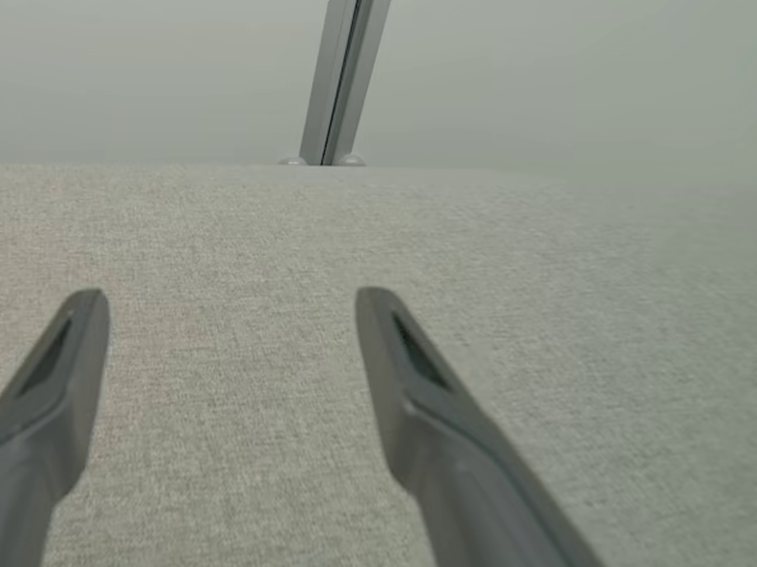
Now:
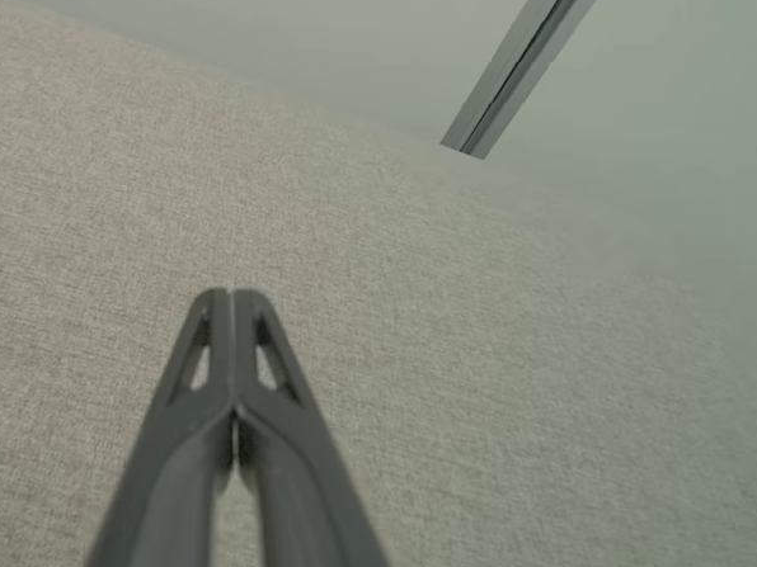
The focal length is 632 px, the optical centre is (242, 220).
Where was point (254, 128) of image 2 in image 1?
[9, 251]
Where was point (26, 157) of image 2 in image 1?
out of view
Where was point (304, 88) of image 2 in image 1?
[134, 137]
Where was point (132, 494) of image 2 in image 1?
on the gripper
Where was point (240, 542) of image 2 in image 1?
out of view
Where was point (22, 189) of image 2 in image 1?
out of view
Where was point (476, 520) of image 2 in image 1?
out of view
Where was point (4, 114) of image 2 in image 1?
out of view
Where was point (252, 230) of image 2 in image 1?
out of view
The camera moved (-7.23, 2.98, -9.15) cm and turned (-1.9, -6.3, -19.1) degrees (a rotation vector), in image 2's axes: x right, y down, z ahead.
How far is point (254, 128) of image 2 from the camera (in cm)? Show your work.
Match in image 1: (9, 251)
Lens distortion: small
Without the rotation = (9, 251) rotated by (1.9, 6.3, 19.1) degrees = (90, 166)
Disparity in x = 90 − 254 = -164 px
Pixels from centre = 90 − 242 = -152 px
Depth = (focal length × move right − pixels from centre × move ahead) ÷ disparity = (632 × (-7.23) − (-152) × (-9.15)) ÷ (-164) = (-4569.36 − 1390.8) ÷ (-164) = -5960.16 ÷ (-164) = 36.3 cm
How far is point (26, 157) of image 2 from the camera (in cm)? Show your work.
Match in image 1: out of view, so can't triangulate
Estimated depth ≈ 26.7 cm
